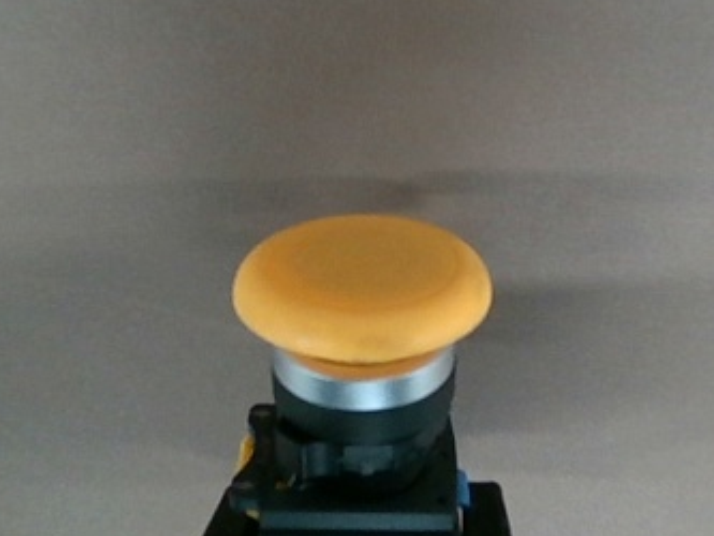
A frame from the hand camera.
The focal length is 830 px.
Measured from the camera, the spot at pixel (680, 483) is 7.7 in away.
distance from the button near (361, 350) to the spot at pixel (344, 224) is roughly 1.2 in
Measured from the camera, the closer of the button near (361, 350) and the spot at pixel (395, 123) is the button near (361, 350).
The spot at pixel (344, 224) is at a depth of 5.7 in.
